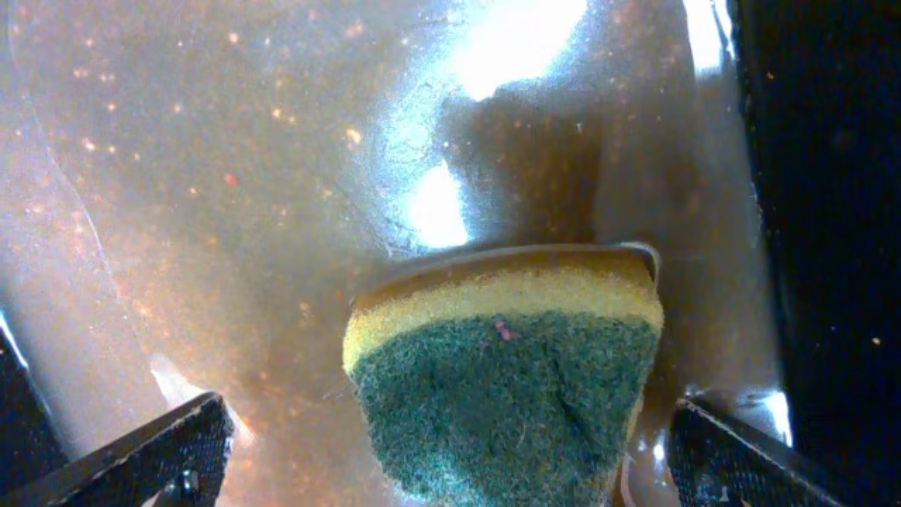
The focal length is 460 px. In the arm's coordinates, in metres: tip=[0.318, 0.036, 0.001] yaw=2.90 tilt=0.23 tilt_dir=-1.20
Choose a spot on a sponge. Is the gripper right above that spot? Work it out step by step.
Sponge: at (501, 344)
Going straight down, the gripper lands at: (445, 419)
Offset right in the image ≈ 0.012 m
Offset up in the image ≈ 0.023 m
Image right, in the arm's axes = (cos(yaw), sin(yaw)) = (cos(2.90), sin(2.90)) = (-0.971, 0.239)
Image up, in the arm's axes = (-sin(yaw), cos(yaw)) = (-0.239, -0.971)
Move = offset right · image right + offset up · image up = 0.012 · (-0.971, 0.239) + 0.023 · (-0.239, -0.971) = (-0.017, -0.019) m
New position = tip + move = (0.318, 0.036) + (-0.017, -0.019) = (0.301, 0.017) m
Distance to move = √((-0.017)² + (-0.019)²) = 0.025 m
Lined up (within 0.02 m)? 0.025 ≥ 0.02, so no
